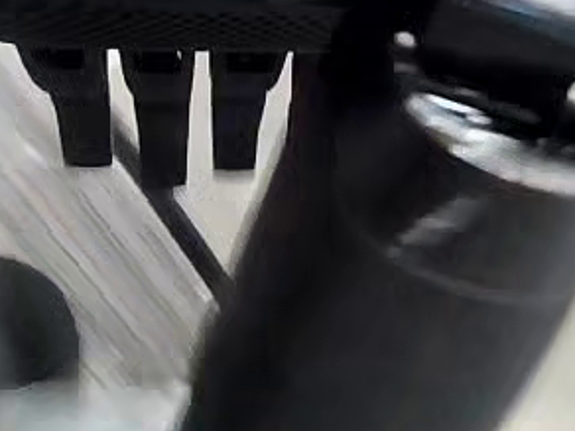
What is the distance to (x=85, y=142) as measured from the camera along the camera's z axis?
15.4cm

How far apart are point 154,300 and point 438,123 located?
2.506 feet

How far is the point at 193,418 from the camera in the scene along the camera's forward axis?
4.52 inches

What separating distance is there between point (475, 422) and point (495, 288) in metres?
0.025

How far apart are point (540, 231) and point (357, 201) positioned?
0.061 feet

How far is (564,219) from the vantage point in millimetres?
64

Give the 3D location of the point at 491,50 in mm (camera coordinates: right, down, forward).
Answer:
(21, -17, 63)

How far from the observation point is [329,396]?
92mm

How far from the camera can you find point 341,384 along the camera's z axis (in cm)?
9.0

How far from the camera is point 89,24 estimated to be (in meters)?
0.075

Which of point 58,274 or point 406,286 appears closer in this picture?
point 406,286

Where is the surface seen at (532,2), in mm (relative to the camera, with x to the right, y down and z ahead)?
(25, -22, 62)

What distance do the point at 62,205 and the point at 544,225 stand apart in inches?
28.05

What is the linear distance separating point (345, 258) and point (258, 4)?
0.031 meters

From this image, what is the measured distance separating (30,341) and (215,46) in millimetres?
613

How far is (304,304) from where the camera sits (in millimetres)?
84

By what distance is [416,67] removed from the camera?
0.210 ft

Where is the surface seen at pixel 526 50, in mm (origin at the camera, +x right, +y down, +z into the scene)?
(25, -17, 63)

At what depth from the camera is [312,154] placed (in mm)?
73

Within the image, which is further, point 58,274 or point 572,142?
point 58,274
